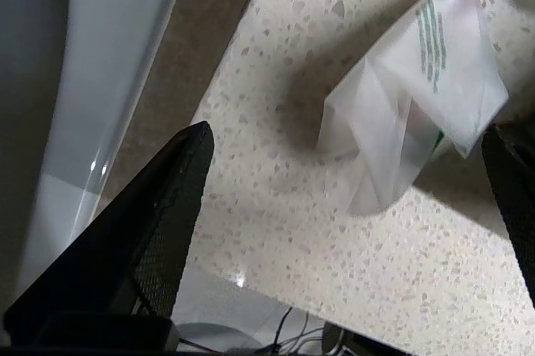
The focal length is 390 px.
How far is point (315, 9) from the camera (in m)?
0.134
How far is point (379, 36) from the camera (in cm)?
13.9
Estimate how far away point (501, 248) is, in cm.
19.7
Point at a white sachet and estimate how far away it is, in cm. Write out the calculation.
Pixel: (381, 113)
Edge pixels: (370, 49), (472, 147)
Size in the image = sqrt((472 - 370)**2 + (147 - 49)**2) = 141 px
Actual size ~ 4.3 cm
Distance from the camera = focal length * actual size / size in the image = 390 * 4.3 / 141 = 11.9 cm
